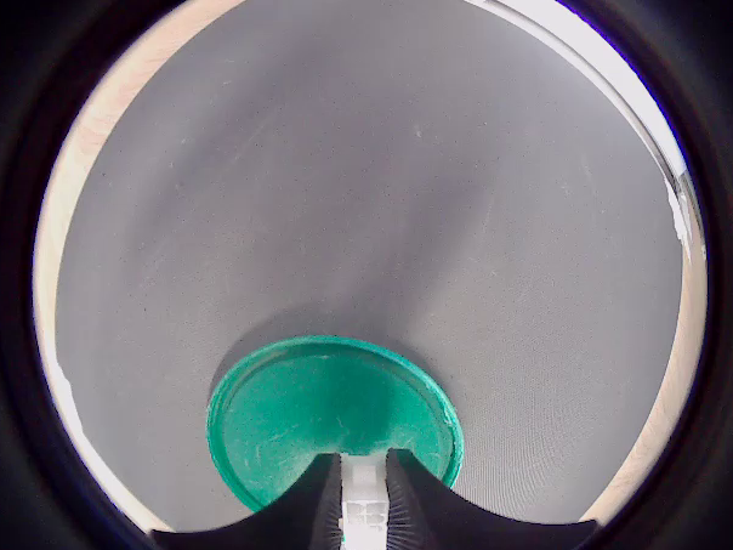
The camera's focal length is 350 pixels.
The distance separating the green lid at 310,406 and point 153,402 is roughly 0.069 m.
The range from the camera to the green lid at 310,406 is 0.099 m.
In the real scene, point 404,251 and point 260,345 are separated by 0.054 m, point to point.
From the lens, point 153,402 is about 0.096 m away.
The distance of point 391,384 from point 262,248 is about 0.058 m.
